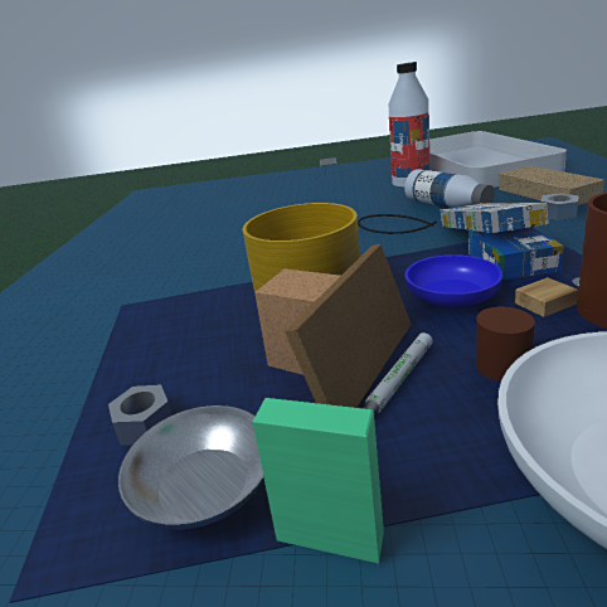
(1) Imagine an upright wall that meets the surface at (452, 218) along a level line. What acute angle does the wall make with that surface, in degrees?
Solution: 0
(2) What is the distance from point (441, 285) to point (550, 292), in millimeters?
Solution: 95
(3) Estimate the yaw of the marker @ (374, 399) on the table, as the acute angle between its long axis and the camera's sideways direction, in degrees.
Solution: 56
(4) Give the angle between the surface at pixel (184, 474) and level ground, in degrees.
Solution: 0
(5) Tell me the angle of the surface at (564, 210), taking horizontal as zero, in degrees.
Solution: 89
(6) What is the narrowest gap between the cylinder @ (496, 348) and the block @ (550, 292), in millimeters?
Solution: 62
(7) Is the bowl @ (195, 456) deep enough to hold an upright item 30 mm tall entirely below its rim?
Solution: no
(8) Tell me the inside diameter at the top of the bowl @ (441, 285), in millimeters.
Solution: 79
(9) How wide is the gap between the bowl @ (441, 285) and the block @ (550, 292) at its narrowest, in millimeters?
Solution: 13
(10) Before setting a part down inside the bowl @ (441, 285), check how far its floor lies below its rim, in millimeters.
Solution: 20
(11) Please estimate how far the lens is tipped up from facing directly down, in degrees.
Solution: 62
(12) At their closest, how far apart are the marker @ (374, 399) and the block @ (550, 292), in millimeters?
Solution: 97
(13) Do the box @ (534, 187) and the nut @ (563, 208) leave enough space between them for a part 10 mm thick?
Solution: no
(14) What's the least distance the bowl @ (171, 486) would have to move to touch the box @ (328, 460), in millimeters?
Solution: 10
